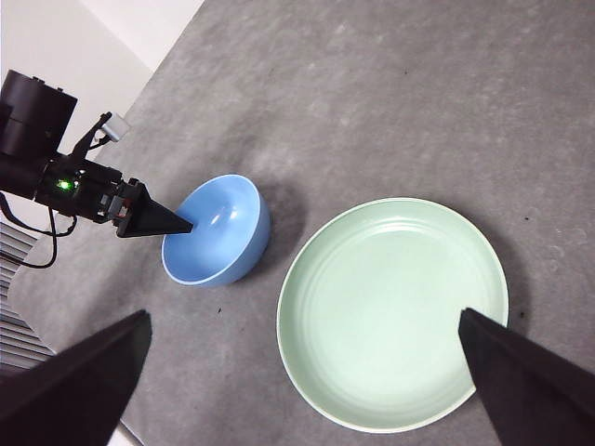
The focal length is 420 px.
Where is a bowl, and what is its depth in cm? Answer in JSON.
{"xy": [226, 209], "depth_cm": 51.4}
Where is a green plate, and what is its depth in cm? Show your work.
Position in the image: (378, 287)
Edges: (338, 422), (440, 205)
Size in pixels = sqrt((440 - 338)**2 + (422 - 205)**2) = 240 px
True size ~ 19.9 cm
Distance from the camera = focal length * true size / size in pixels = 420 * 19.9 / 240 = 34.8 cm
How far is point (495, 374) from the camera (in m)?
0.102
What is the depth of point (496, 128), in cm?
40.4
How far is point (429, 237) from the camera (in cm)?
37.9
